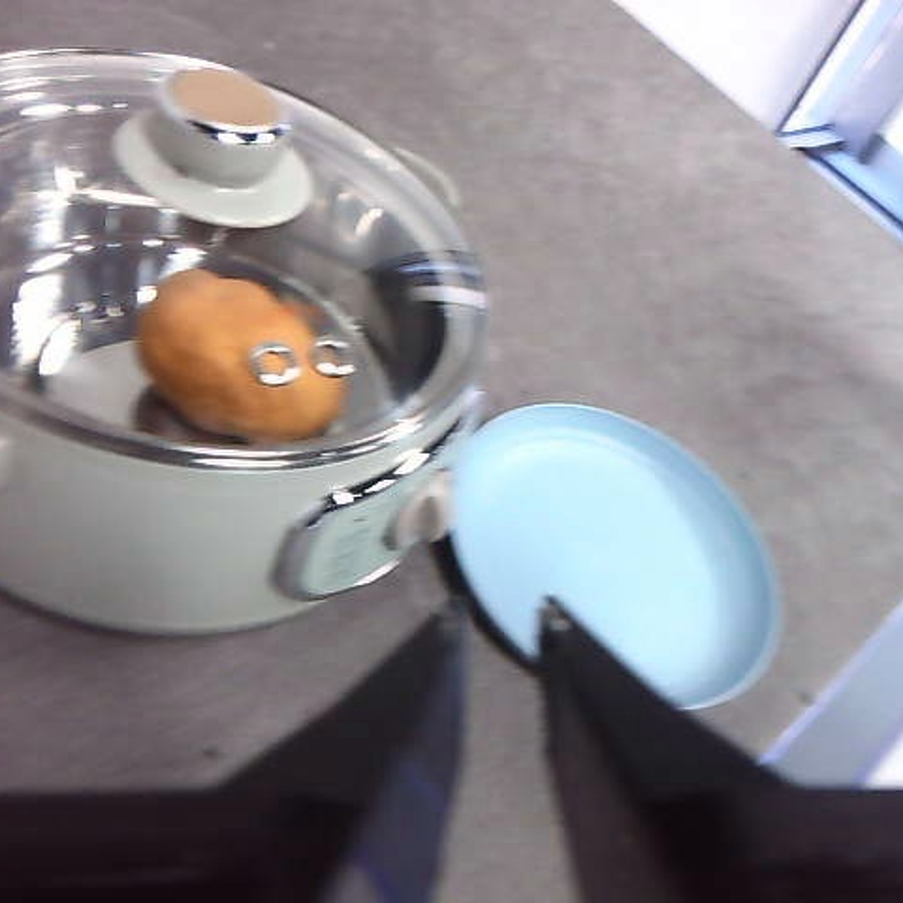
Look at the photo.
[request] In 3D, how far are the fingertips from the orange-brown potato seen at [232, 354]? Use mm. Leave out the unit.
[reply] 260
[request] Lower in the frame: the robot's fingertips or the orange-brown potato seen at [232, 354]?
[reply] the robot's fingertips
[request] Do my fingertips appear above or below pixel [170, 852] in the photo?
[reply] above
